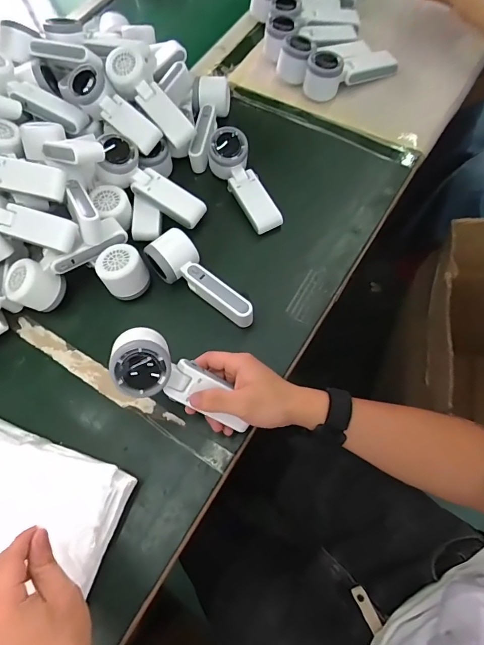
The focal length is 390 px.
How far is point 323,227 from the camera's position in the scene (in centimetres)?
56.3

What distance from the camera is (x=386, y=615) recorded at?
485 millimetres

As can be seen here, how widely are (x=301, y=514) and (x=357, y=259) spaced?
0.392 meters

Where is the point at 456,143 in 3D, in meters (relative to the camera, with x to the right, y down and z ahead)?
(0.470, -0.392, 0.865)

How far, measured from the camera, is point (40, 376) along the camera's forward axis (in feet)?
1.667

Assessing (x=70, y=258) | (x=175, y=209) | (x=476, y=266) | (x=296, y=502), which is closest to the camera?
(x=70, y=258)

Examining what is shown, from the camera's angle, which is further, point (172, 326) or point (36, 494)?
point (172, 326)

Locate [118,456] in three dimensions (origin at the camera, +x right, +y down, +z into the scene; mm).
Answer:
(-145, 158, 463)

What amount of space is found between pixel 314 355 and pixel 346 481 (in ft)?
1.934

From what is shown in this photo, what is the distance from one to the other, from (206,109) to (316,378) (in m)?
0.761

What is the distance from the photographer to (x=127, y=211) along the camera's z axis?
553 mm

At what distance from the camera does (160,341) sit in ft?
1.355

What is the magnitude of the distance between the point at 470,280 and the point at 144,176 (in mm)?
960

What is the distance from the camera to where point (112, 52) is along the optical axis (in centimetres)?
56.4

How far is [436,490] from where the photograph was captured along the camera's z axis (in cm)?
42.4

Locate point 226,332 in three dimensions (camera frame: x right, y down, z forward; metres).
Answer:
(-0.021, 0.014, 0.529)

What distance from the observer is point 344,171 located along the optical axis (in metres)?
0.577

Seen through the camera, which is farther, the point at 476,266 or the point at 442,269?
the point at 476,266

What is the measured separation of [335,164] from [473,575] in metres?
0.554

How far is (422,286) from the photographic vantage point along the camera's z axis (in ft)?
2.773

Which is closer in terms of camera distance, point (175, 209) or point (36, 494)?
point (36, 494)

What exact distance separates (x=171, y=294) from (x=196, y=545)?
412 mm

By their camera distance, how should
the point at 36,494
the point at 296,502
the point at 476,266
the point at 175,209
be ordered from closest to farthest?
the point at 36,494, the point at 175,209, the point at 296,502, the point at 476,266
